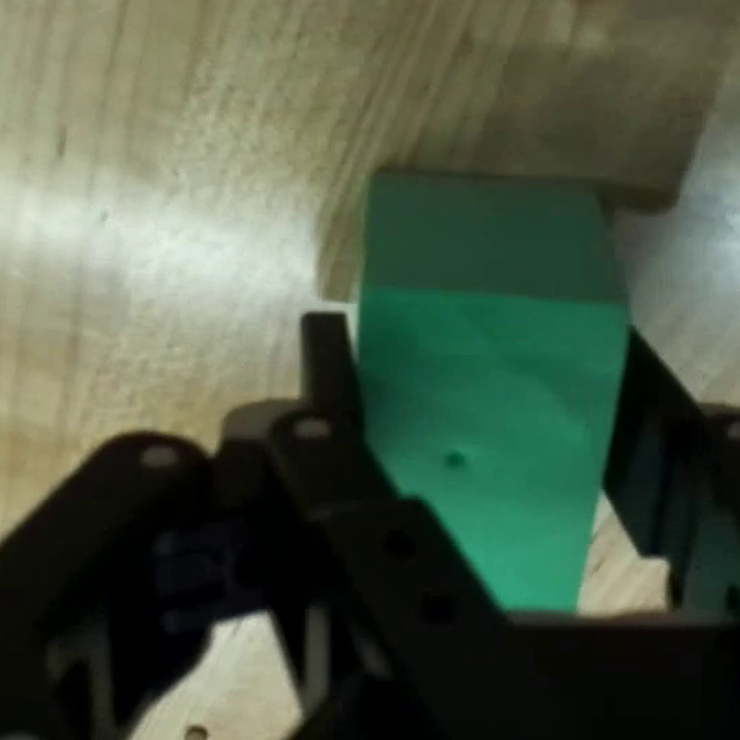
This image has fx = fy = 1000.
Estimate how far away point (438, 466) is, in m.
0.147
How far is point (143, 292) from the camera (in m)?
0.190
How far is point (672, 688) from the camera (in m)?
0.086
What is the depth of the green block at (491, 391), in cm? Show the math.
Real span ~ 3.6 cm
Edges: (357, 382), (617, 401)
Span in the image = sqrt((617 - 357)**2 + (401 - 382)**2) = 261 px
Distance from the camera = focal length * real span / span in the image = 1000 * 3.6 / 261 = 13.8 cm
